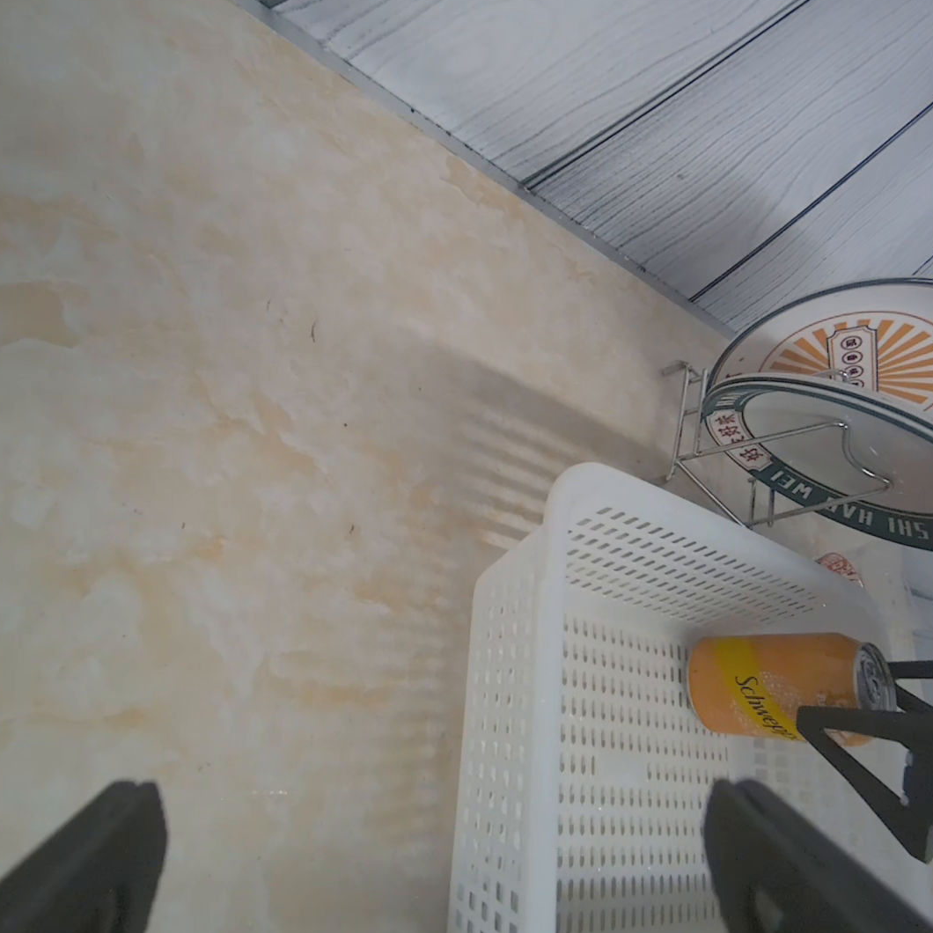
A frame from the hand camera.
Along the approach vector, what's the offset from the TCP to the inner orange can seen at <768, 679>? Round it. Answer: Still 0.22 metres.
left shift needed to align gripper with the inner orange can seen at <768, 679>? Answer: nope
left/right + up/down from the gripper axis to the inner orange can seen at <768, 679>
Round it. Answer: Shift 0.23 metres to the right and 0.20 metres down.
